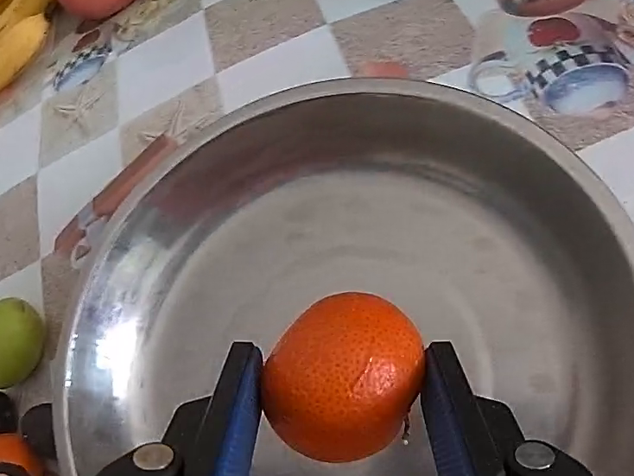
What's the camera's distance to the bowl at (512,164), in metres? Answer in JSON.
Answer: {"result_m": 0.189}
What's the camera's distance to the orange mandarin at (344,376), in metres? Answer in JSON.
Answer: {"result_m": 0.106}
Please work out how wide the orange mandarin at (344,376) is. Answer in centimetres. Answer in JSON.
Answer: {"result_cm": 3.3}
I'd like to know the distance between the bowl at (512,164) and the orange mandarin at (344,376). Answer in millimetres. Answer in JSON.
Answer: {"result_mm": 117}
